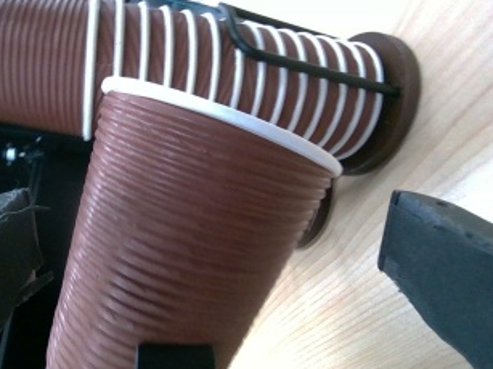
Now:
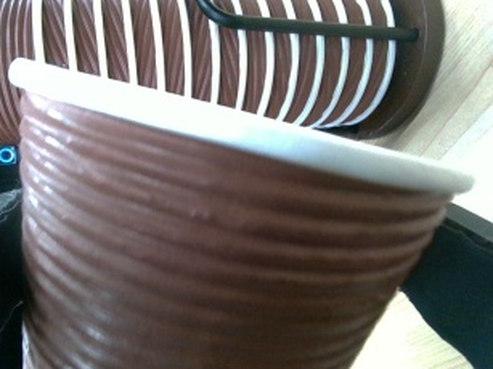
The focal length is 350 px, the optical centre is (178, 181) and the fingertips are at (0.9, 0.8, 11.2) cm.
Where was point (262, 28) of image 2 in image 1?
[278, 63]
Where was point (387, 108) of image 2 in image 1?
[370, 149]
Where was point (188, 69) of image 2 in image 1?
[213, 87]
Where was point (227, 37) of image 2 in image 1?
[249, 66]
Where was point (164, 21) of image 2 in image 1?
[199, 44]
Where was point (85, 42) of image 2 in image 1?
[131, 49]
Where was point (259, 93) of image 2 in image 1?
[268, 118]
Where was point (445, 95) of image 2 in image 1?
[417, 144]
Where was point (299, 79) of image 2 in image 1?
[303, 112]
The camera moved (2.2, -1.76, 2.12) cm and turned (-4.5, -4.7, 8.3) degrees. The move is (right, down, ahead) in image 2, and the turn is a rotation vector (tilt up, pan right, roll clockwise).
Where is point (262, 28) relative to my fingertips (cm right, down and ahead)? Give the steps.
In image 1: (278, 63)
Lens distortion: small
Without the rotation = (278, 63) rotated by (4.5, 4.7, -8.3) degrees = (292, 12)
Parallax in x = 292 - 262 = 30 px
Pixels from centre = 292 - 178 = 114 px
Depth = (focal length · move right - pixels from centre · move ahead) / parallax = (350 · 2.2 - 114 · 2.12) / 30 = (770 - 241.68) / 30 = 528.32 / 30 = 17.6 cm
Right of the camera = (x - centre x) · depth / focal length = (262 - 178) · 17.6 / 350 = 4.2 cm
Down from the camera = (y - centre y) · depth / focal length = (28 - 181) · 17.6 / 350 = -7.7 cm
Offset = (right, down, depth) - fingertips = (4.2, -7.7, 17.6) - (0.9, 0.8, 11.2) = (3.3, -8.5, 6.4) cm
Between the fingers? no
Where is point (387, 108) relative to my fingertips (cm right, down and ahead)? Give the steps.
In image 1: (370, 149)
Lens distortion: small
Without the rotation = (370, 149) rotated by (4.5, 4.7, -8.3) degrees = (403, 87)
Parallax in y = 87 - 108 = -21 px
Pixels from centre = 87 - 181 = -94 px
Depth = (focal length · move down - pixels from centre · move ahead) / parallax = (350 · (-1.76) - (-94) · 2.12) / (-21) = (-616 - (-199.28)) / (-21) = -416.72 / (-21) = 19.8 cm
Right of the camera = (x - centre x) · depth / focal length = (387 - 178) · 19.8 / 350 = 11.8 cm
Down from the camera = (y - centre y) · depth / focal length = (108 - 181) · 19.8 / 350 = -4.1 cm
Offset = (right, down, depth) - fingertips = (11.8, -4.1, 19.8) - (0.9, 0.8, 11.2) = (10.9, -4.9, 8.6) cm
Between the fingers? no
